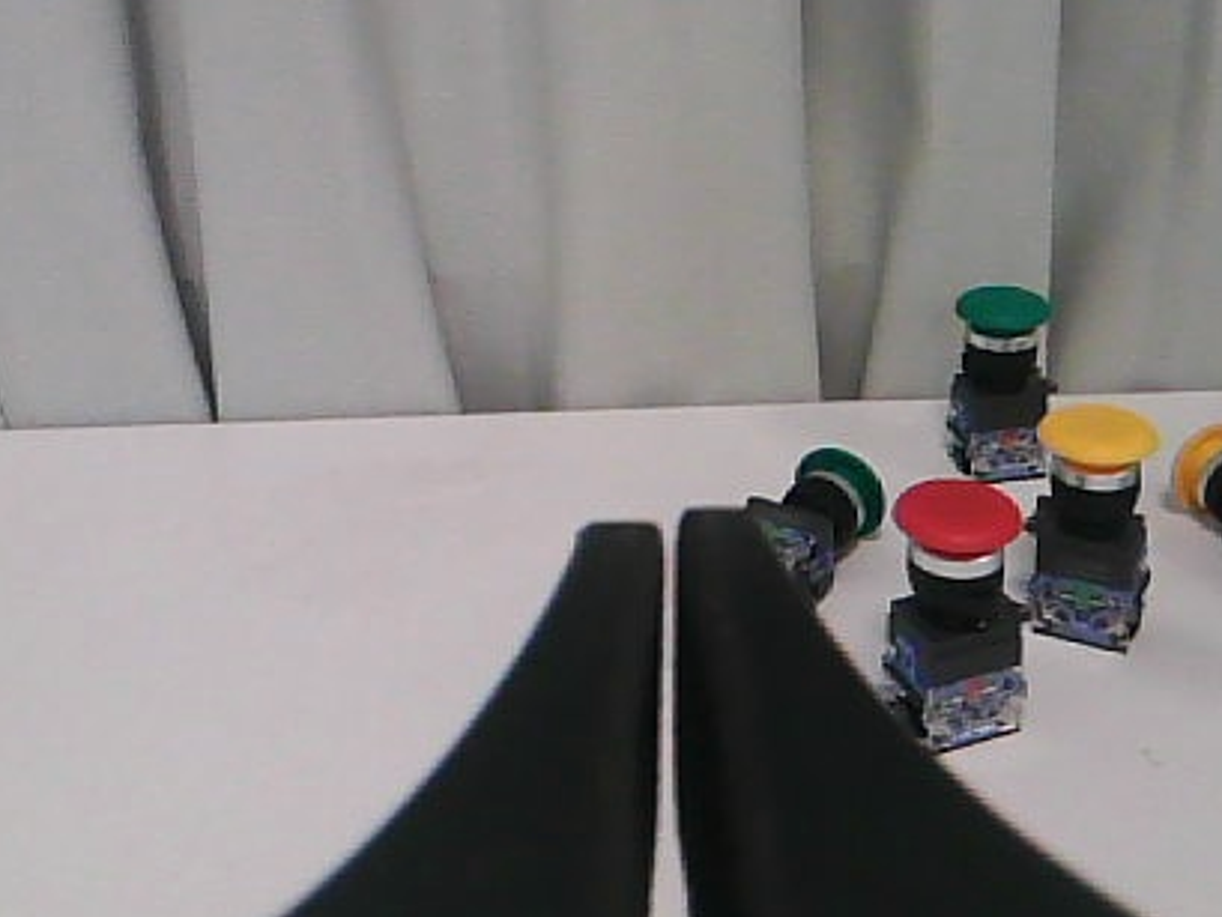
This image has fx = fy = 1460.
true width of the red button near (954, 518): 3.7 centimeters
the yellow button near (1095, 434) range from camera: 47.8 centimeters
